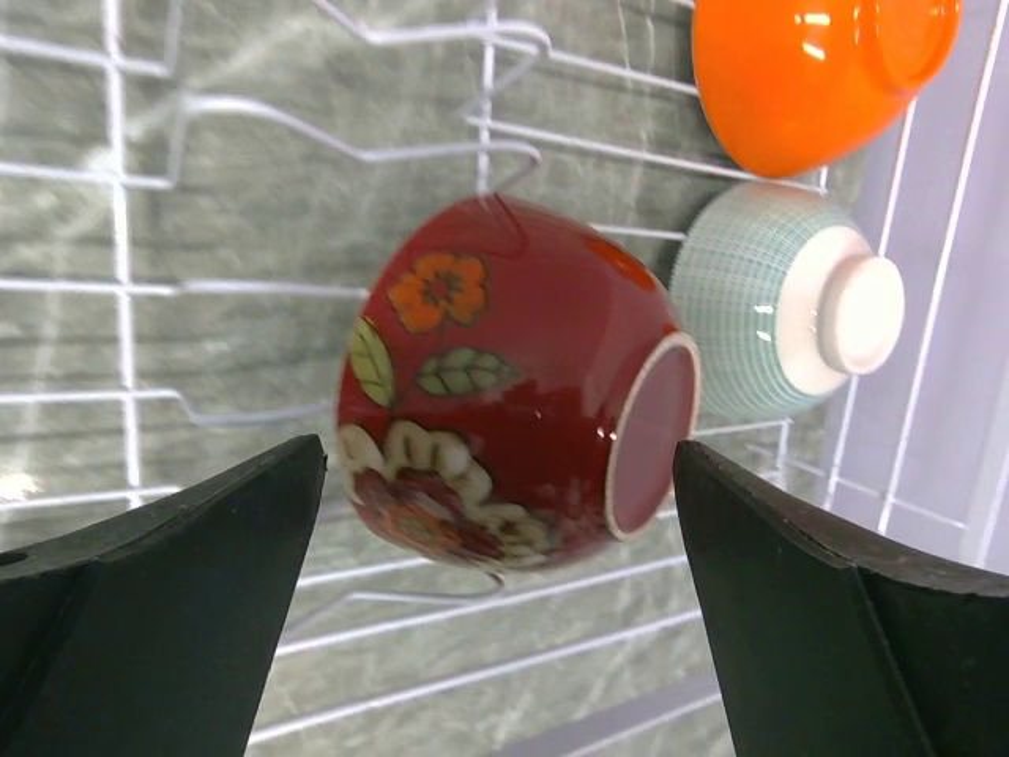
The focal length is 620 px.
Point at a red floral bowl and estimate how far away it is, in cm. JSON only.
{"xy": [521, 385], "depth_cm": 14.3}
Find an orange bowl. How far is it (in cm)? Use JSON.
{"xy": [804, 79], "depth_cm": 23.3}
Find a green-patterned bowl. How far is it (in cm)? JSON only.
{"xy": [790, 306], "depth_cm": 24.7}
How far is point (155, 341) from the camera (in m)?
0.20
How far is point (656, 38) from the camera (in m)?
0.27
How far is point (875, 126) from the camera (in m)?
0.26
